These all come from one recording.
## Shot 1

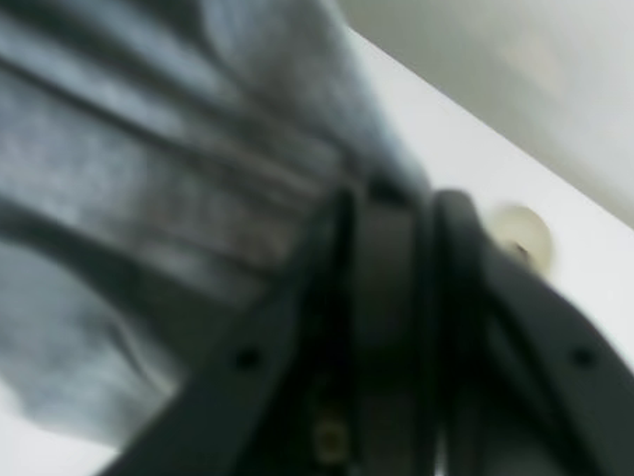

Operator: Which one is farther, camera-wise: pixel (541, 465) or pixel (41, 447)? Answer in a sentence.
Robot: Checking pixel (541, 465) against pixel (41, 447), the farther from the camera turns out to be pixel (41, 447).
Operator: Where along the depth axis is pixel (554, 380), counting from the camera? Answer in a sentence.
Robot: The z-distance from the camera to pixel (554, 380) is 3.0 in.
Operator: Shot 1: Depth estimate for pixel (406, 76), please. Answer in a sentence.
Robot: The range from the camera to pixel (406, 76) is 22.0 in.
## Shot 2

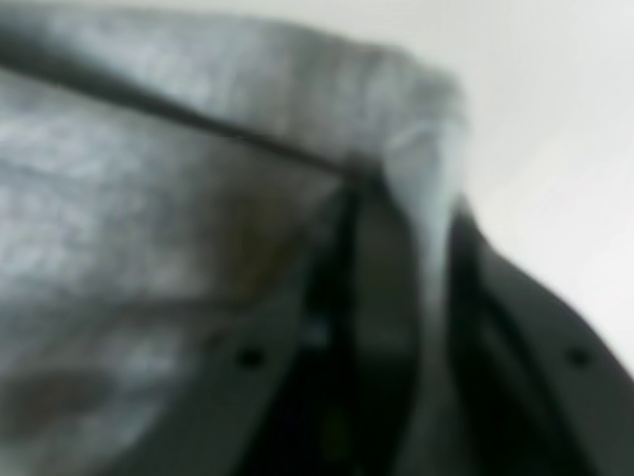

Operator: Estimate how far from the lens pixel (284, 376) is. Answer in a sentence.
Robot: From the viewpoint of this photo, pixel (284, 376) is 3.2 in away.
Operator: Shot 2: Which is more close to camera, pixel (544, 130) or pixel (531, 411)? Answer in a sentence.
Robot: Of pixel (544, 130) and pixel (531, 411), the camera is closer to pixel (531, 411).
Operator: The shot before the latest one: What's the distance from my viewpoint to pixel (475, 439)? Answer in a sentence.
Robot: In camera coordinates, pixel (475, 439) has a depth of 3.8 in.
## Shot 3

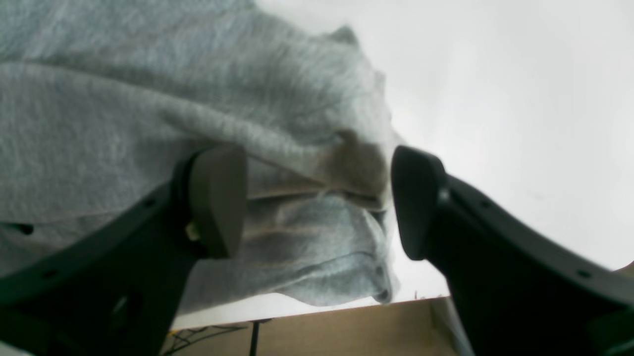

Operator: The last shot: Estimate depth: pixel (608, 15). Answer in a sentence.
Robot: Pixel (608, 15) appears at a camera distance of 8.3 in.
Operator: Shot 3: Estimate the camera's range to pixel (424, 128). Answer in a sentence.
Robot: Pixel (424, 128) sits 8.2 in from the camera.
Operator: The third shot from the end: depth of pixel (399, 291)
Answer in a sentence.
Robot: From where the picture was taken, pixel (399, 291) is about 3.7 in away.
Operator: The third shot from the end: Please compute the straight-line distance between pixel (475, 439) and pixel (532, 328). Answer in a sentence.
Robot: The distance of pixel (475, 439) from pixel (532, 328) is about 0.8 in.
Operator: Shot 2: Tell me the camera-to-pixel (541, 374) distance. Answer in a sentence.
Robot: The camera is separated from pixel (541, 374) by 3.1 in.
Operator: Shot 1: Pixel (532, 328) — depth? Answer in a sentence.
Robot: The range from the camera to pixel (532, 328) is 3.3 in.
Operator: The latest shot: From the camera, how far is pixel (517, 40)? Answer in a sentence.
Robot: The estimated depth of pixel (517, 40) from the camera is 8.1 in.
